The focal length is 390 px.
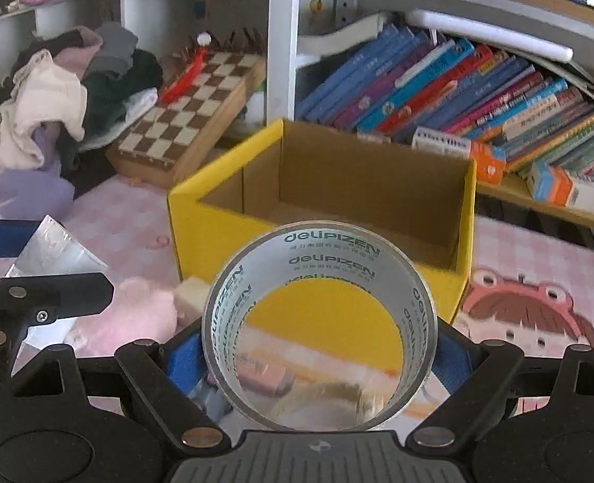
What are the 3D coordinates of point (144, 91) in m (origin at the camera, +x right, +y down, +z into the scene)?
(-0.271, -0.262, 0.625)

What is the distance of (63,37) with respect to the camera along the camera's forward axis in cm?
58.5

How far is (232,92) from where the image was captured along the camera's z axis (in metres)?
0.571

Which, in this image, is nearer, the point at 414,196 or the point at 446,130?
the point at 414,196

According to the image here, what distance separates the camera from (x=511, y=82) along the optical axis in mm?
483

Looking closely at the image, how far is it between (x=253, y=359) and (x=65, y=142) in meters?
0.447

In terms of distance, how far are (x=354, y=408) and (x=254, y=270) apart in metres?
0.196

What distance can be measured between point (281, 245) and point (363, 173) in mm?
331

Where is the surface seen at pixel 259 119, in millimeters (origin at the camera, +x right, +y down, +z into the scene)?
(-70, -221, 693)

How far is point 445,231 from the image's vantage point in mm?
445

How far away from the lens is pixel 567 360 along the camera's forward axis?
74 mm

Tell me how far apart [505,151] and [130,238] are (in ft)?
1.801

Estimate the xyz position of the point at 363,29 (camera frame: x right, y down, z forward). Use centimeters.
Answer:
(9.4, -30.6, 50.6)

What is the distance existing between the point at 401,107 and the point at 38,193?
21.53 inches

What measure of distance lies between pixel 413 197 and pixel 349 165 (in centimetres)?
8.4

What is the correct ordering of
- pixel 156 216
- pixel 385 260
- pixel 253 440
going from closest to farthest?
1. pixel 253 440
2. pixel 385 260
3. pixel 156 216

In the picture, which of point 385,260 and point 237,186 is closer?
point 385,260

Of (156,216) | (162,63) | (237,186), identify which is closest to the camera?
(237,186)

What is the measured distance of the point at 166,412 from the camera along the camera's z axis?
6.4cm

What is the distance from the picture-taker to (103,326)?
0.825 feet

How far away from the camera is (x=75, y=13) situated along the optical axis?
0.874 metres

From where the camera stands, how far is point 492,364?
0.080 m

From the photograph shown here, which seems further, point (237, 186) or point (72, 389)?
point (237, 186)
